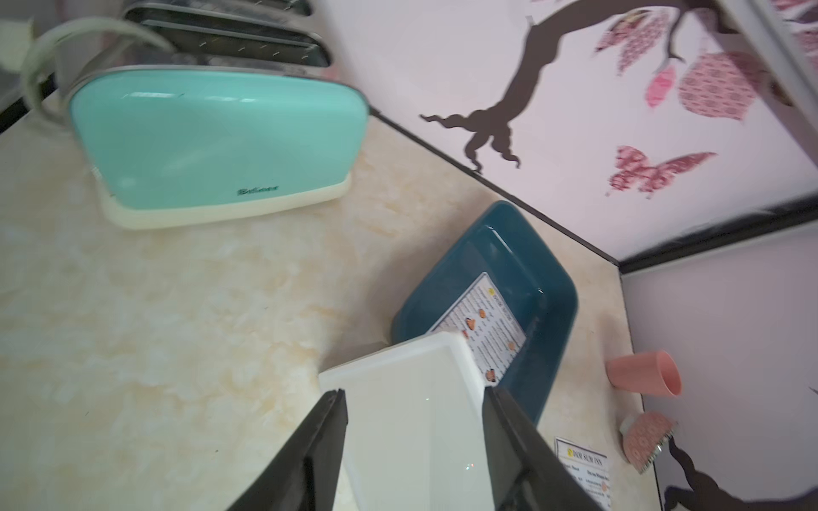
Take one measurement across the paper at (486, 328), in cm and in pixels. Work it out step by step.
Actual size ~ 14.8 cm
Endpoints: (455, 301), (516, 354)
Apparent size = sqrt((516 - 455)**2 + (354 - 301)**2) = 81 px
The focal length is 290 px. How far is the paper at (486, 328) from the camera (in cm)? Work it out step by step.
Distance = focal length * actual size / apparent size = 290 * 14.8 / 81 = 53.0 cm
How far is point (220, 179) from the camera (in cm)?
29.0
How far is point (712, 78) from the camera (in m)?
0.451
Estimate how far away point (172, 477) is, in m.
0.266
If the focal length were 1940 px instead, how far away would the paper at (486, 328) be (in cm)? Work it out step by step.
Distance = focal length * actual size / apparent size = 1940 * 14.8 / 81 = 354.5 cm
